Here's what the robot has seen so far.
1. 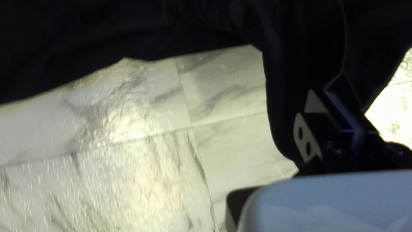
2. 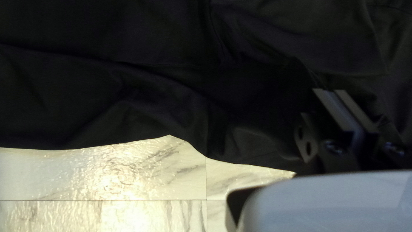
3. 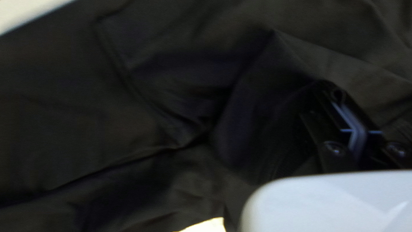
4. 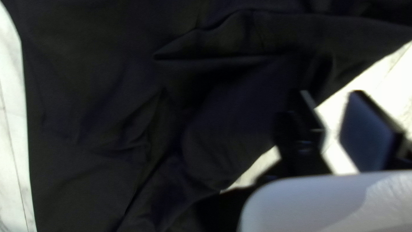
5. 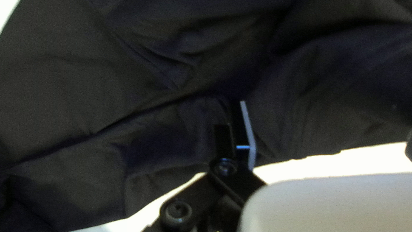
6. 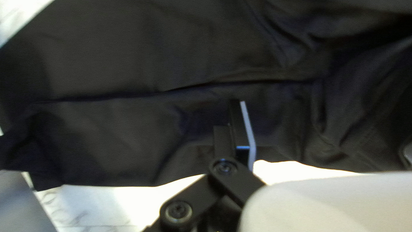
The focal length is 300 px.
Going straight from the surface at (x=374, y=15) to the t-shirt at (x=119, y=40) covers 8.2 inches.
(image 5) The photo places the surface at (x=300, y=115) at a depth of 6.8 inches.
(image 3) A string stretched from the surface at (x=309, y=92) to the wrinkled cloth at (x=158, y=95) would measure 4.1 inches.
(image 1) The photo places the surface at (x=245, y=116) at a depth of 11.5 inches.
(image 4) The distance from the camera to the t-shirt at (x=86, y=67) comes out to 9.0 inches.
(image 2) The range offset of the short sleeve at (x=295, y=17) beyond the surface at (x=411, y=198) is 9.5 inches.
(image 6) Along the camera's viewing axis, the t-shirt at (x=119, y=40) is 11.0 inches out.
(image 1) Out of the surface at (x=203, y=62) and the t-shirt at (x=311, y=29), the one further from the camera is the surface at (x=203, y=62).
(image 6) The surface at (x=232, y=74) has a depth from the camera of 9.6 inches.
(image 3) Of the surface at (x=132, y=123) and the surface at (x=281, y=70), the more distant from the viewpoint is the surface at (x=132, y=123).
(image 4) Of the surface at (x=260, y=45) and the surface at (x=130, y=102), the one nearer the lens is the surface at (x=260, y=45).
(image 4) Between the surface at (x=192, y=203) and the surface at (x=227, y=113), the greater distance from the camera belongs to the surface at (x=192, y=203).
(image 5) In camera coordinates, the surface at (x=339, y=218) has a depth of 2.6 inches.
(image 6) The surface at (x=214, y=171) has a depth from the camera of 3.9 inches.
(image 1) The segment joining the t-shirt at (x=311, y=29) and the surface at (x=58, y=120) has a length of 9.9 inches.
